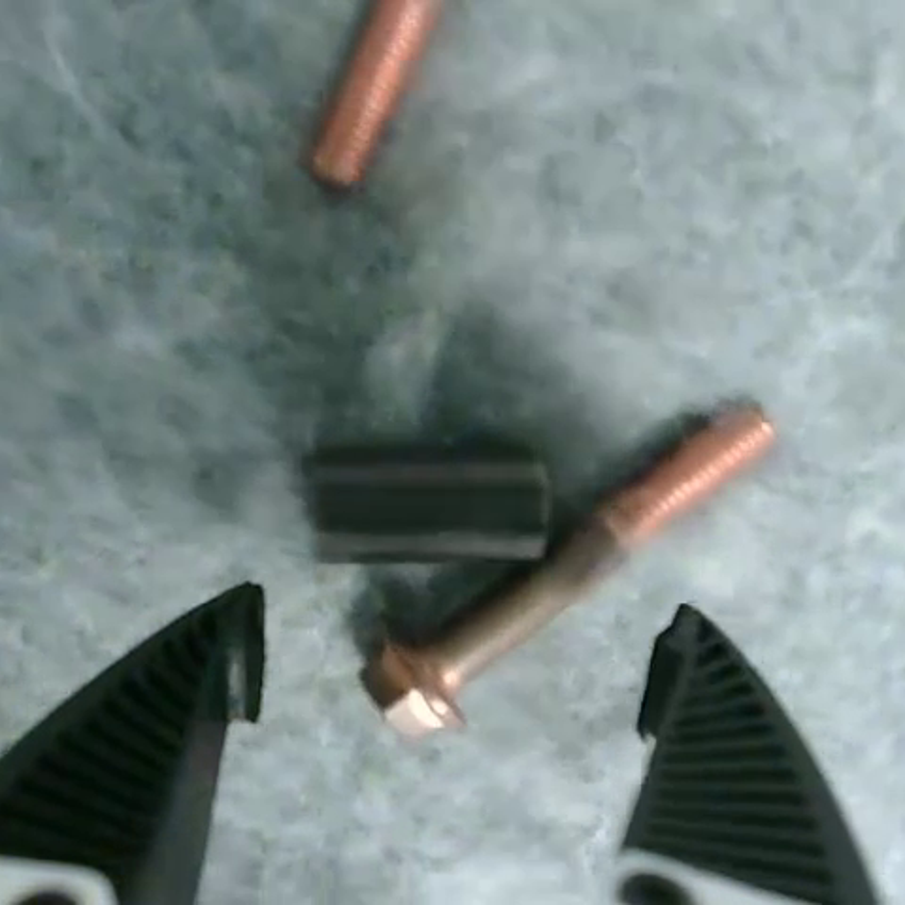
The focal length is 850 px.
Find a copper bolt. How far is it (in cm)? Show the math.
Position in the image: (411, 683)
Edge pixels: (386, 710), (770, 447)
Span in the image = sqrt((770 - 386)**2 + (710 - 447)**2) = 465 px
True span ~ 7.0 cm
Distance = focal length * true span / span in the image = 850 * 7.0 / 465 = 12.8 cm
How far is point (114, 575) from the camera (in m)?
0.134
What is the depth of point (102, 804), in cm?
8.5
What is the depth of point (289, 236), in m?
0.127
